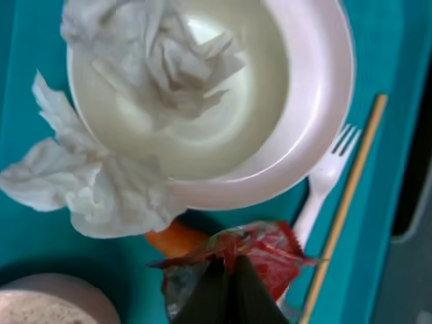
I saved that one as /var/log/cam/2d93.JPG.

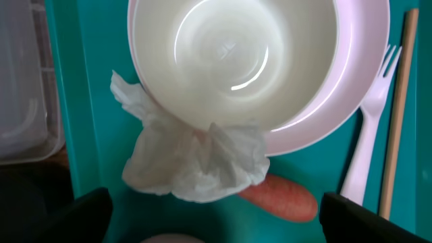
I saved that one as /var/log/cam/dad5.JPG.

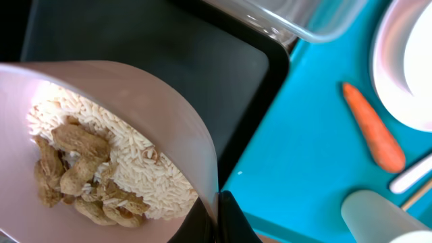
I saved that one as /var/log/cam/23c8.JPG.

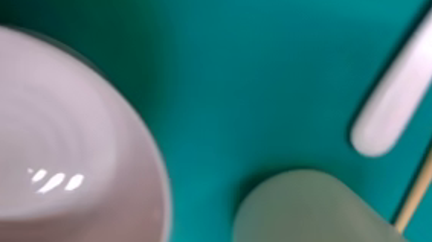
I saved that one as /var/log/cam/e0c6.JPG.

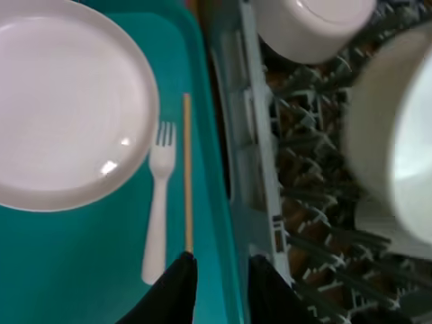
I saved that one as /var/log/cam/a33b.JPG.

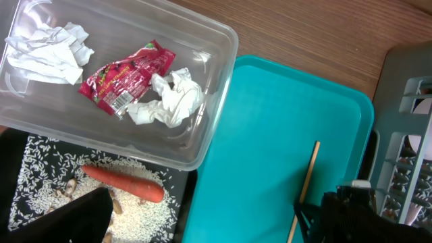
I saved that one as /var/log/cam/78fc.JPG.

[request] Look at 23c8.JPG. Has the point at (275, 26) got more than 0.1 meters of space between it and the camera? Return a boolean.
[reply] True
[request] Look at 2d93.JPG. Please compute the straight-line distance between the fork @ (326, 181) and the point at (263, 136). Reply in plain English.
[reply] The vector from the fork @ (326, 181) to the point at (263, 136) has a length of 0.071 meters.
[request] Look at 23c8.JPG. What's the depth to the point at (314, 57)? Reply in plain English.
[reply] The point at (314, 57) sits 0.240 meters from the camera.
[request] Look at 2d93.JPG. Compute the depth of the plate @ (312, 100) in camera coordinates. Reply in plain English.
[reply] The plate @ (312, 100) is at a depth of 0.209 meters.
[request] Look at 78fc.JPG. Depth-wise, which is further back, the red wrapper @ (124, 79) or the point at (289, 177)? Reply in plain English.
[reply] Measured from the camera, the farther of the red wrapper @ (124, 79) and the point at (289, 177) is the point at (289, 177).
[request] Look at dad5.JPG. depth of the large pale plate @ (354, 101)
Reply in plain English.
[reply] Seen from the camera, the large pale plate @ (354, 101) lies at a depth of 0.164 meters.
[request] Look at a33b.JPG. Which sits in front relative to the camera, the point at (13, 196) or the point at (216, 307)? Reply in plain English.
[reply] Of the point at (13, 196) and the point at (216, 307), the camera is closer to the point at (13, 196).
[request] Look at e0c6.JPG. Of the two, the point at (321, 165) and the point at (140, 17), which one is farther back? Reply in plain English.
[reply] Given the point at (321, 165) and the point at (140, 17), the farther one from the lens is the point at (321, 165).
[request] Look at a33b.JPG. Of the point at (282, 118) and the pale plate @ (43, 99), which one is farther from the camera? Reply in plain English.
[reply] When the pale plate @ (43, 99) and the point at (282, 118) are compared by camera distance, the farther is the point at (282, 118).
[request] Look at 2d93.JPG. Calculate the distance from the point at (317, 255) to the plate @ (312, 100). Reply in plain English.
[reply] A straight line from the point at (317, 255) to the plate @ (312, 100) would be 0.122 meters long.
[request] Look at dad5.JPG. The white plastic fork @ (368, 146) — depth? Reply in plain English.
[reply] Seen from the camera, the white plastic fork @ (368, 146) lies at a depth of 0.177 meters.
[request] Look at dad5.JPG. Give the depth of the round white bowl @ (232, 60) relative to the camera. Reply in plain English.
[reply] The photo places the round white bowl @ (232, 60) at a depth of 0.172 meters.
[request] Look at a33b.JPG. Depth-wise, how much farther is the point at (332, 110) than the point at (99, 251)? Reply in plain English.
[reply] The point at (332, 110) sits deeper in the scene than the point at (99, 251), by 0.048 meters.
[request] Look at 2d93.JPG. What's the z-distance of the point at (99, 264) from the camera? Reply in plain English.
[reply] The depth of the point at (99, 264) is 0.218 meters.
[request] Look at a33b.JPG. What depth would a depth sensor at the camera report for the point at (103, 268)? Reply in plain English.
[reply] The distance from the camera to the point at (103, 268) is 0.282 meters.
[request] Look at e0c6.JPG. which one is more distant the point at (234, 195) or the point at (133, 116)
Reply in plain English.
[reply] Of the point at (234, 195) and the point at (133, 116), the one with the larger depth is the point at (234, 195).
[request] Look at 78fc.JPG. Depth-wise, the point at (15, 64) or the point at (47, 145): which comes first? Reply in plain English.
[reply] For the point at (15, 64) versus the point at (47, 145), closer to the camera is the point at (15, 64).
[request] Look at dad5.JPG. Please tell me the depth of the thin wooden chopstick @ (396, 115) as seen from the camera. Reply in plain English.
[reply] Looking through the camera, the thin wooden chopstick @ (396, 115) is about 0.180 meters away.
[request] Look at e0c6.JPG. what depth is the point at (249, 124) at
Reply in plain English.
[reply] The point at (249, 124) appears at a camera distance of 0.203 meters.
